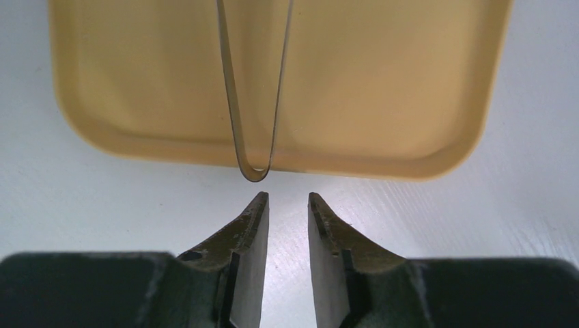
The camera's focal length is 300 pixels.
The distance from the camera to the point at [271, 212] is 0.179 m.
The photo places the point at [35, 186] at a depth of 0.168 m.
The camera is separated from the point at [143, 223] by 0.177 m.
